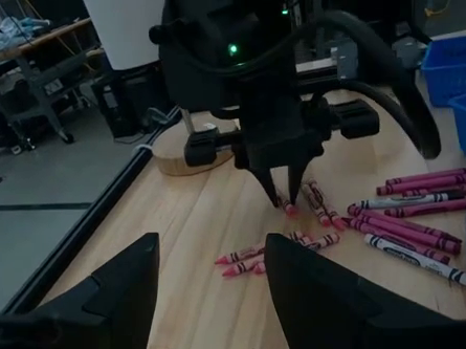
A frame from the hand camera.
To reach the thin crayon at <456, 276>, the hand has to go right.
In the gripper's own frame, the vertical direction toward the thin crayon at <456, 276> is down.
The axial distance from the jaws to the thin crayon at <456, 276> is 4.5 inches.
